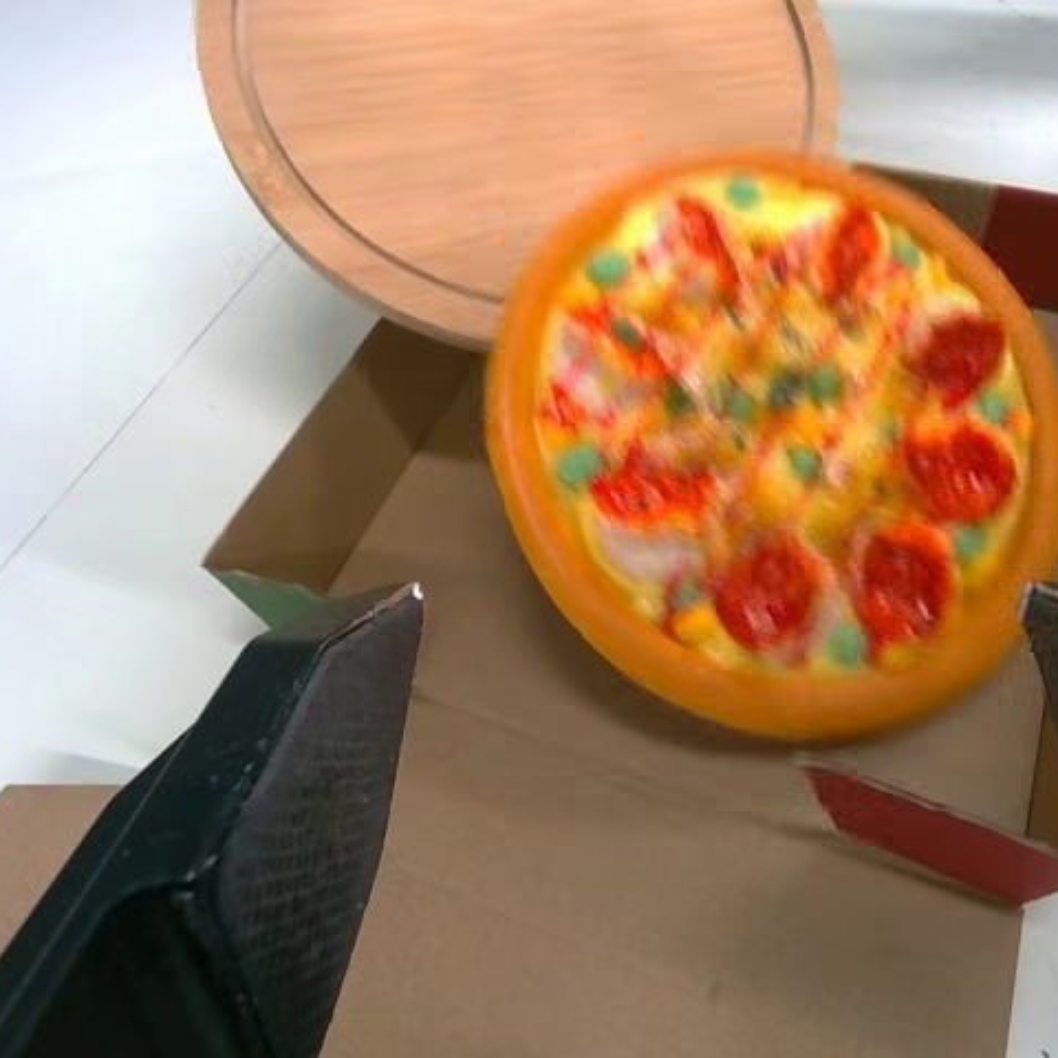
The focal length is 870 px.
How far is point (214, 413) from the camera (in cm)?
31.5
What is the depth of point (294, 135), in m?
0.236
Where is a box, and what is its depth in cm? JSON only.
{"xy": [613, 876], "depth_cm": 21.8}
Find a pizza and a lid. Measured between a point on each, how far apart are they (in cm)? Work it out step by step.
Pizza: pixel (781, 430), depth ≈ 23.1 cm
Lid: pixel (413, 142), depth ≈ 25.0 cm
Offset across the image ≈ 13.5 cm
Depth offset = 25.0 - 23.1 = 1.9 cm
Total distance = √(offset across the image² + depth offset²) = √(13.5² + 1.9²) = 13.6 cm
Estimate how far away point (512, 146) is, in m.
0.262
